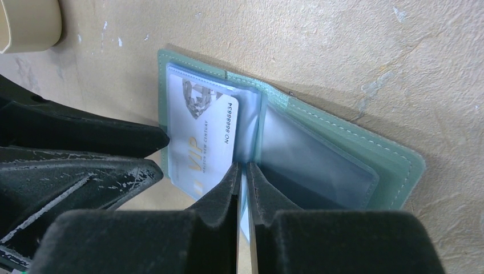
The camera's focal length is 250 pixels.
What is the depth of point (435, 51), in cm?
8.5
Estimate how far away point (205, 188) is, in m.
0.169
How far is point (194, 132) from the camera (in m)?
0.156
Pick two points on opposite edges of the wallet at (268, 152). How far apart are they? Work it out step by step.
Real size ≈ 16.2 cm
Edge pixels: (158, 116), (406, 199)
Size in the image = √((406 − 158)² + (199 − 116)²) = 262 px
